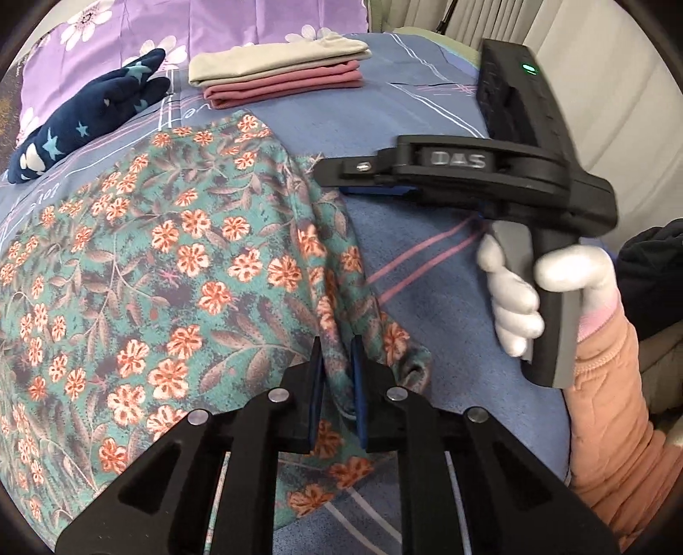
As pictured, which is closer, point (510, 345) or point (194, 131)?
point (510, 345)

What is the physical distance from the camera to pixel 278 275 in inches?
5.29

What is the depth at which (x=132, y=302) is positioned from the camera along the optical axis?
0.385 ft

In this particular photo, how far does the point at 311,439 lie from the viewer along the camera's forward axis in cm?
6.6

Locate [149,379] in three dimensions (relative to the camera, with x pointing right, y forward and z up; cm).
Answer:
(-9.5, 10.0, -5.1)

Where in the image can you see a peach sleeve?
[615,419]

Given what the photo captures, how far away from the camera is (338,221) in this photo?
0.518ft

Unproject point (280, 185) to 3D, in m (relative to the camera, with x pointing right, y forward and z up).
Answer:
(-0.038, 0.163, 0.061)

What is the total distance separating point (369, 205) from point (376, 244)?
0.03m

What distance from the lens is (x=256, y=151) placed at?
17.4cm

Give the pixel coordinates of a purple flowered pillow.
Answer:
(239, 25)

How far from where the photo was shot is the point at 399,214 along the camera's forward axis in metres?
0.17

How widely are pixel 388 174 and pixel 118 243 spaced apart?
181 mm

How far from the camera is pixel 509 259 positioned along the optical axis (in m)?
0.13

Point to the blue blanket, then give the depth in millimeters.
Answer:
(431,308), 146 millimeters

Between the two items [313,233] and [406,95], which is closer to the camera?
[313,233]

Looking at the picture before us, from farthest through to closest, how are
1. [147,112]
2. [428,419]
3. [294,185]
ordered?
[147,112], [294,185], [428,419]

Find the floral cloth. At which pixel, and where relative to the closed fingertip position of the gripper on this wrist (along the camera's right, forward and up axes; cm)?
(179, 273), offset (-8.9, -0.1, 3.7)

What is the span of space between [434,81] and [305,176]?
515 millimetres

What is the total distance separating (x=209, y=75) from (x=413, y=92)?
260mm

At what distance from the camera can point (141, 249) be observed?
13.5 centimetres
